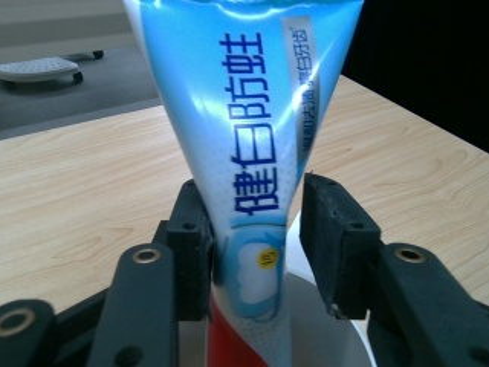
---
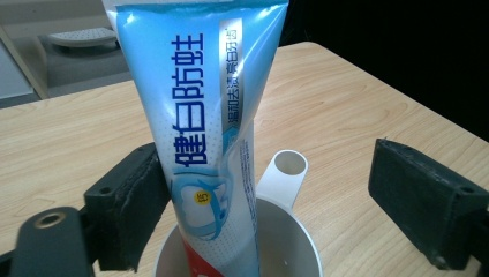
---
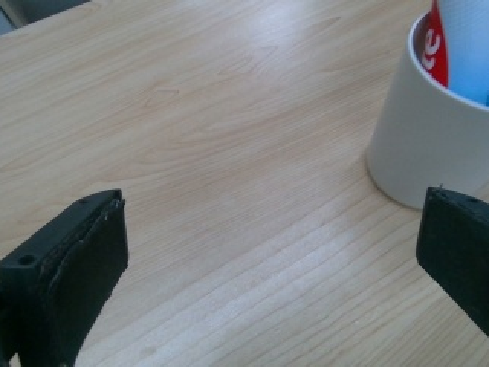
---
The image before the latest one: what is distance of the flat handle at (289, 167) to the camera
Relative to the camera, the flat handle at (289, 167) sits at a depth of 15.6 cm.
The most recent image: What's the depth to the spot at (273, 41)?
The distance between the lens and the spot at (273, 41) is 30.5 cm.
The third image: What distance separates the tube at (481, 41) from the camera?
The tube at (481, 41) sits 14.7 cm from the camera.
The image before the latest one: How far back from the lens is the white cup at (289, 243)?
Relative to the camera, the white cup at (289, 243) sits at a depth of 13.7 cm.
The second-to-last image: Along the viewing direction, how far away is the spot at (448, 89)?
Looking through the camera, the spot at (448, 89) is about 67.1 cm away.
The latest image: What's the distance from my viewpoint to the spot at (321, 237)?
The spot at (321, 237) sits 20.8 cm from the camera.
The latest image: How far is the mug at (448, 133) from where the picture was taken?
The estimated depth of the mug at (448, 133) from the camera is 15.0 cm.
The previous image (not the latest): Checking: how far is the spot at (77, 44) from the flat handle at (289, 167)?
The flat handle at (289, 167) lies at a distance from the spot at (77, 44) of about 189.0 cm.
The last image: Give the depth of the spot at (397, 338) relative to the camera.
The spot at (397, 338) lies at roughly 17.7 cm from the camera.
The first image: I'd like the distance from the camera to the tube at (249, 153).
The tube at (249, 153) lies at roughly 7.8 cm from the camera.
